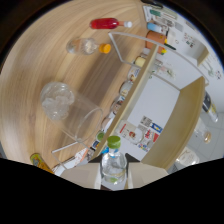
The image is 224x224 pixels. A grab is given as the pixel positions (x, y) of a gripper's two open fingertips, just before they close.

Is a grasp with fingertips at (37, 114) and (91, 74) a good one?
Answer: No

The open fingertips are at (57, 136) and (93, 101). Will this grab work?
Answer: Yes

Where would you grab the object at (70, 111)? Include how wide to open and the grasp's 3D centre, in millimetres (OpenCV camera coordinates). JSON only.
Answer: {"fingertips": [[60, 137], [92, 96]], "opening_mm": 85, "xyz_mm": [-57, 6, 130]}

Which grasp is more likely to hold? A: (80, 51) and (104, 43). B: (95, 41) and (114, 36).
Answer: A

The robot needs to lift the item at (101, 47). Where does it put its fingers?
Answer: [[91, 56], [95, 37]]

